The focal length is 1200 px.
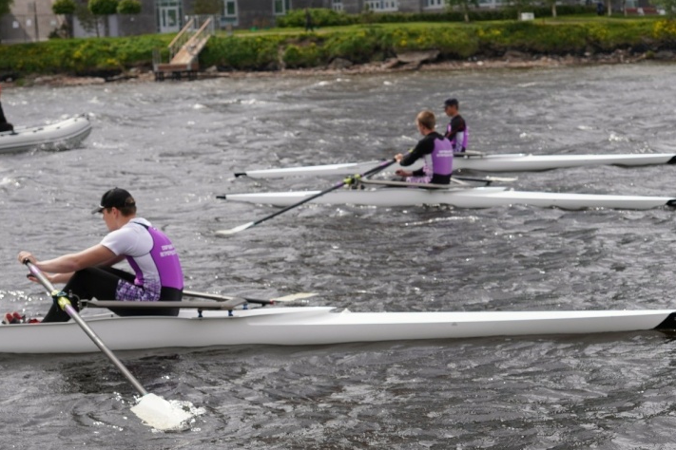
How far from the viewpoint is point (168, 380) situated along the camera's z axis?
12007 mm

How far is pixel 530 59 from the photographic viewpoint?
70.5 m

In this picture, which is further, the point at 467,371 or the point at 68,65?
the point at 68,65

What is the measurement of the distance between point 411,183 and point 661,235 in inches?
187

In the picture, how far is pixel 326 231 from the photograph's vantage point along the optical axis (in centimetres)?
1992

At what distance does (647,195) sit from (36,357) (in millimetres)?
13001

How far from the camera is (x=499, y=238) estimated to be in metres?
18.5

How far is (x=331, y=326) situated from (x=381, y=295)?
2.63m

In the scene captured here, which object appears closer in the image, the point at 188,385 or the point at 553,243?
the point at 188,385

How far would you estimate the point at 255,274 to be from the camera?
55.3 ft

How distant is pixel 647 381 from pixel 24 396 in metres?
6.00

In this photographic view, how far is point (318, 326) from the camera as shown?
12645 mm

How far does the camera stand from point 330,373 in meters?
12.0

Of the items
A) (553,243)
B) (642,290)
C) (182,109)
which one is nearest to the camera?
(642,290)

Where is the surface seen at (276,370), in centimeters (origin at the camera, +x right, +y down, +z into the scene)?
(-63, 148, 1217)

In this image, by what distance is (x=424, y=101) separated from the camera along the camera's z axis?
47554 mm

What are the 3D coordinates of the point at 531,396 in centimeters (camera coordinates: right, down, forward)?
(178, 157, 1094)

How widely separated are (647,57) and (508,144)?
41.2 metres

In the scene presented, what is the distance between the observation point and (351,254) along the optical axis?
58.7ft

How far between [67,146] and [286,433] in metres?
24.3

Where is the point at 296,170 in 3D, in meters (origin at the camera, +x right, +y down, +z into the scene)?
(-0.90, -1.18, 25.99)

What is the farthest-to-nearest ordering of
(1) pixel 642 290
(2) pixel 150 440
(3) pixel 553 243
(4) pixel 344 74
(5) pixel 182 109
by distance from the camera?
(4) pixel 344 74 → (5) pixel 182 109 → (3) pixel 553 243 → (1) pixel 642 290 → (2) pixel 150 440

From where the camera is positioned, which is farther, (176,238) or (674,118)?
(674,118)
